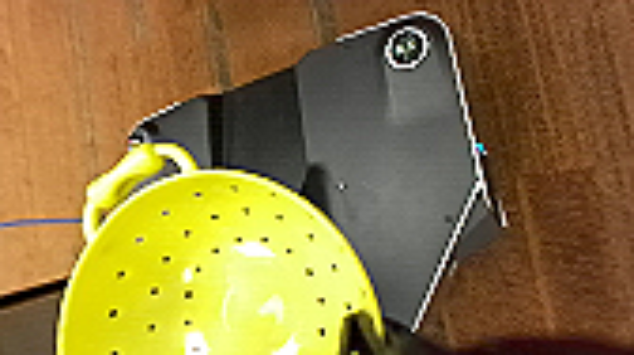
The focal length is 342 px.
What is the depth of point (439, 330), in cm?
68.0
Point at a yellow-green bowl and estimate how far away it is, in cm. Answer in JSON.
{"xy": [217, 273], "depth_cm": 15.4}
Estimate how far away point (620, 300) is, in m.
0.570
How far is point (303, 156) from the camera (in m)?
0.532
